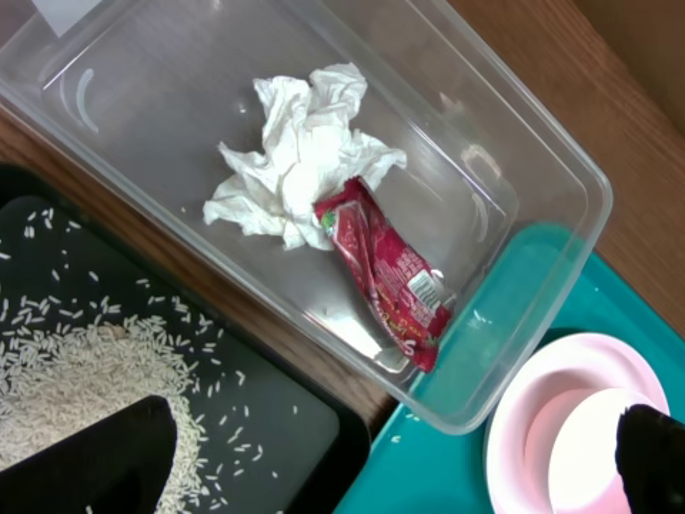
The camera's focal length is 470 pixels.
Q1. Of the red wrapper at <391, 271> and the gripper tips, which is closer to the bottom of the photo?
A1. the gripper tips

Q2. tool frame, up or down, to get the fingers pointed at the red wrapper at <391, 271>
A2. down

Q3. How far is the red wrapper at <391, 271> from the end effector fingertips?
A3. 21.6 centimeters

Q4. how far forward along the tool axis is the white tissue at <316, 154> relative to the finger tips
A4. 20.4 centimeters

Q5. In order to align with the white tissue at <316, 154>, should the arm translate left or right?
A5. left

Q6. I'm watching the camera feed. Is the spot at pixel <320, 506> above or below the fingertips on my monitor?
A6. below

